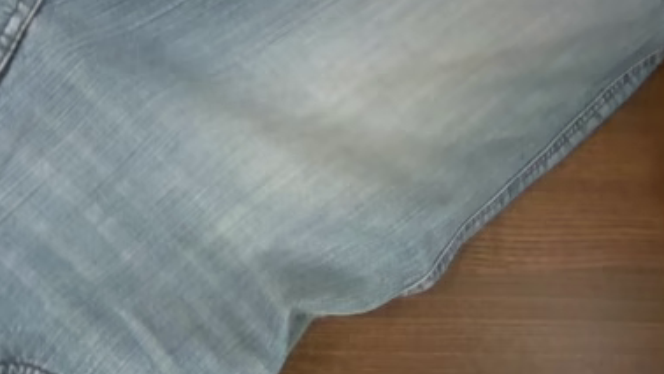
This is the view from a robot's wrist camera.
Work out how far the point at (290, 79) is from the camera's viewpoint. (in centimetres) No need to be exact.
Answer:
Roughly 32 centimetres
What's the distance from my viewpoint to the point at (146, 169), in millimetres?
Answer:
Roughly 304 millimetres
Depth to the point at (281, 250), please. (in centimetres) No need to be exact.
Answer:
Roughly 30 centimetres
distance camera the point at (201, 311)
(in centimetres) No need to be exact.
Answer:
Roughly 29 centimetres
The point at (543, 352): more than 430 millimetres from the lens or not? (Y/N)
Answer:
N
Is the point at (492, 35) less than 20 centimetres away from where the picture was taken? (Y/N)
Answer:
N
